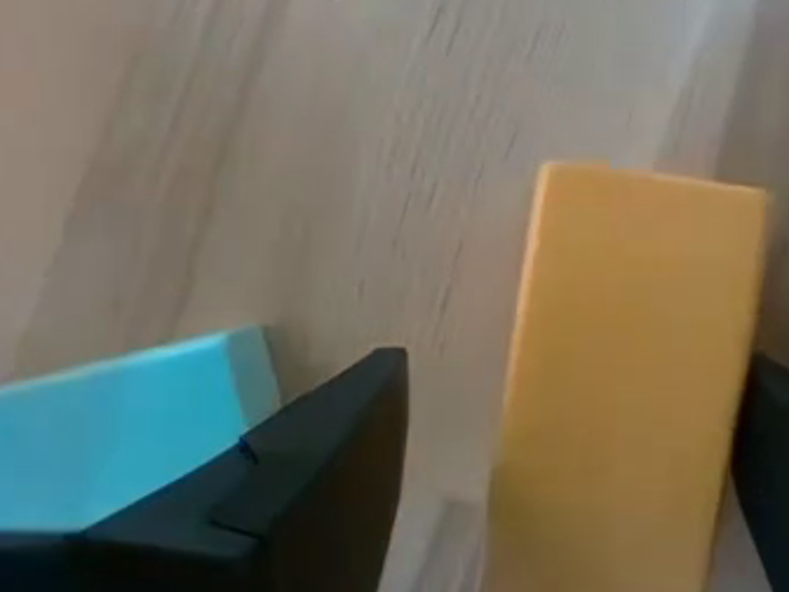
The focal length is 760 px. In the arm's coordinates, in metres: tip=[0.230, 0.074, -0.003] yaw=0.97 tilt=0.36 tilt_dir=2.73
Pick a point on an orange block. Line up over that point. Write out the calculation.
Orange block: pixel (621, 402)
Spot straight below the gripper: (577, 388)
Offset right in the image ≈ 0.005 m
Offset up in the image ≈ 0.002 m
Image right, in the arm's axes = (cos(yaw), sin(yaw)) = (cos(0.97), sin(0.97)) = (0.565, 0.825)
Image up, in the arm's axes = (-sin(yaw), cos(yaw)) = (-0.825, 0.565)
Move = offset right × image right + offset up × image up = 0.005 × (0.565, 0.825) + 0.002 × (-0.825, 0.565) = (0.001, 0.005) m
New position = tip + move = (0.230, 0.074) + (0.001, 0.005) = (0.231, 0.079) m
Length of the move = √(0.001² + 0.005²) = 0.005 m
Lined up already (within 0.02 m)? 0.005 < 0.02, so yes
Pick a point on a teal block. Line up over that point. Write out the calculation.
Teal block: pixel (81, 431)
Spot straight below the gripper: (577, 388)
Offset right in the image ≈ -0.075 m
Offset up in the image ≈ -0.006 m
Image right, in the arm's axes = (cos(yaw), sin(yaw)) = (cos(0.97), sin(0.97)) = (0.565, 0.825)
Image up, in the arm's axes = (-sin(yaw), cos(yaw)) = (-0.825, 0.565)
Move = offset right × image right + offset up × image up = -0.075 × (0.565, 0.825) + (-0.006) × (-0.825, 0.565) = (-0.037, -0.065) m
New position = tip + move = (0.230, 0.074) + (-0.037, -0.065) = (0.193, 0.009) m
Length of the move = √((-0.037)² + (-0.065)²) = 0.075 m
Lined up already (within 0.02 m)? 0.075 ≥ 0.02, so no
